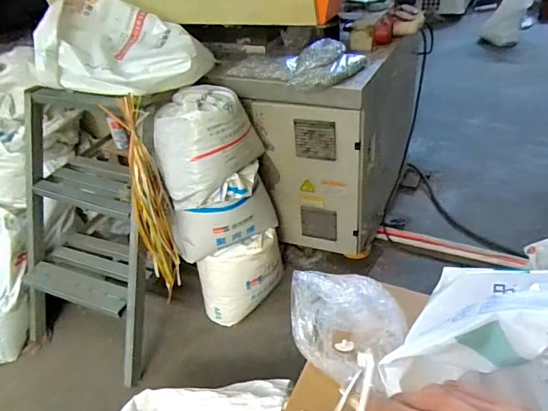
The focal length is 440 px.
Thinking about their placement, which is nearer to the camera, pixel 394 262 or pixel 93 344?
pixel 93 344

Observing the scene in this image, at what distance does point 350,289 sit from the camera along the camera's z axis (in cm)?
68.7

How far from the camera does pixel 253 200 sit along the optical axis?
1.455 meters

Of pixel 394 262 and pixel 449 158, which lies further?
pixel 449 158

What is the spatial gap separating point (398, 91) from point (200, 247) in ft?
2.946

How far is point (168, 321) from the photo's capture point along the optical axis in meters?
1.517

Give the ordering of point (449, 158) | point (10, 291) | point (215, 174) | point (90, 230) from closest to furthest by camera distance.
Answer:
point (215, 174)
point (10, 291)
point (90, 230)
point (449, 158)

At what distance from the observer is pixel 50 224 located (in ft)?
5.133

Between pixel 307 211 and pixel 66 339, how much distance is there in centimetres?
101.3

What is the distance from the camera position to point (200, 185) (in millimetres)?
1331

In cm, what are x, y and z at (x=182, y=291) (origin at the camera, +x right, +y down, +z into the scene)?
(-32.9, 30.6, 154.3)

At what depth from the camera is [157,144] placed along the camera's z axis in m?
1.312

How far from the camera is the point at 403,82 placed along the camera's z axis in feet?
5.290

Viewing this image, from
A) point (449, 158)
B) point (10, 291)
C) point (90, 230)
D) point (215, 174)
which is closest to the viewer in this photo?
point (215, 174)

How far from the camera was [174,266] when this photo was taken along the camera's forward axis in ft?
4.748

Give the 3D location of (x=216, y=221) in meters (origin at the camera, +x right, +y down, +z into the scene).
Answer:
(-0.188, 0.051, 1.413)

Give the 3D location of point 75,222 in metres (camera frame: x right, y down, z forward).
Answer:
(-0.781, 0.067, 1.700)

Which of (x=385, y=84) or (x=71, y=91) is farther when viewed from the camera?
(x=385, y=84)

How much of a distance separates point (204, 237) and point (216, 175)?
0.769 feet

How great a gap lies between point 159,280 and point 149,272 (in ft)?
0.191

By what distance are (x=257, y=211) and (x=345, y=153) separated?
0.346 m

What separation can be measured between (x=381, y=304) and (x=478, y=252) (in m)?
1.275

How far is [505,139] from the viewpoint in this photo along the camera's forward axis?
2.406 m
